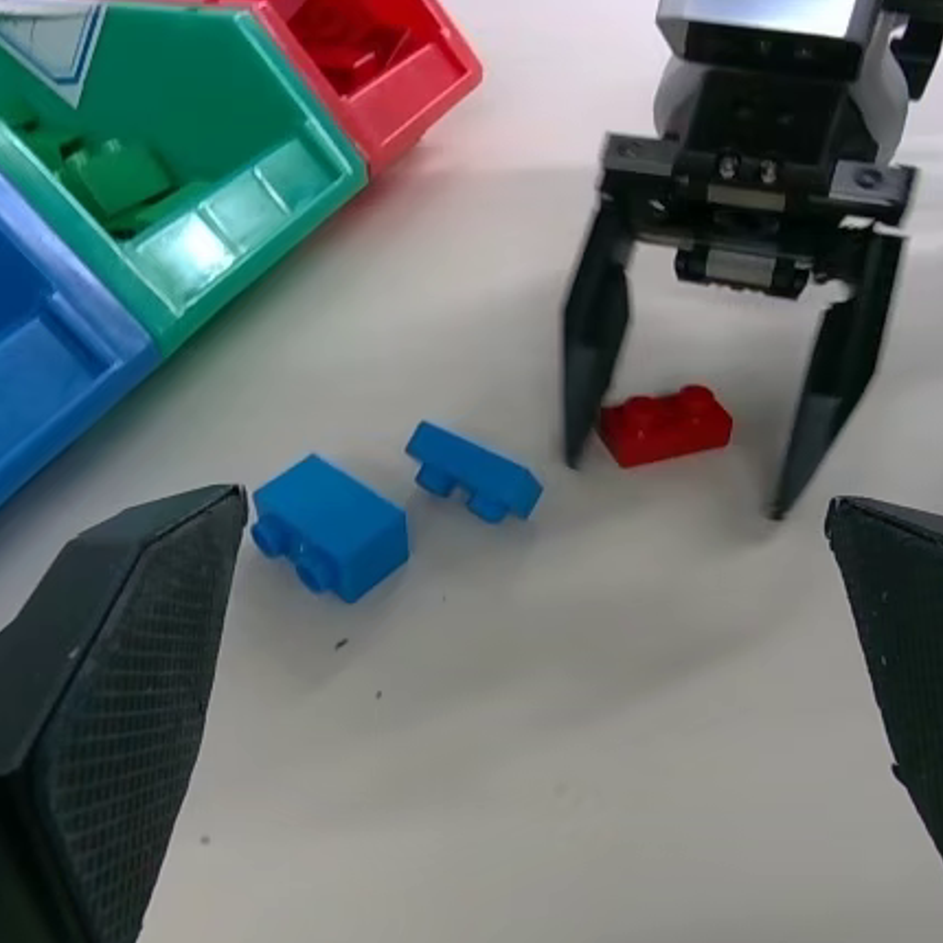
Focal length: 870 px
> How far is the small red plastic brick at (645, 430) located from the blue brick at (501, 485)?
The distance from the small red plastic brick at (645, 430) to the blue brick at (501, 485) is 4.2 centimeters.
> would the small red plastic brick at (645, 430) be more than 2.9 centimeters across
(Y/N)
N
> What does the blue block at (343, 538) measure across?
The blue block at (343, 538) has a width of 2.4 centimeters.
